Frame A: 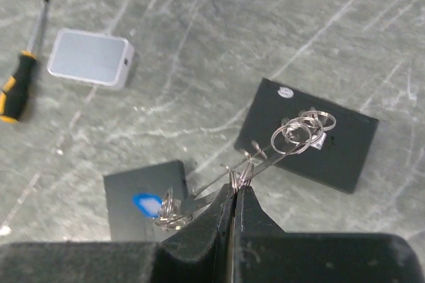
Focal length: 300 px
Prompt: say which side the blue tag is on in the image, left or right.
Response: Left

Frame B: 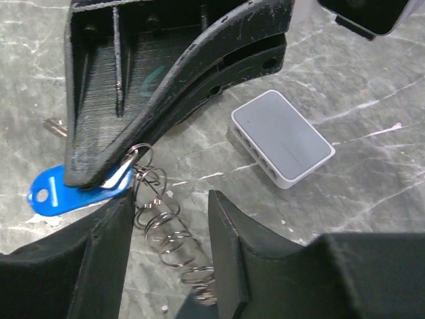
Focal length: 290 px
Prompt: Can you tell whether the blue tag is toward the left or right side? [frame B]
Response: Left

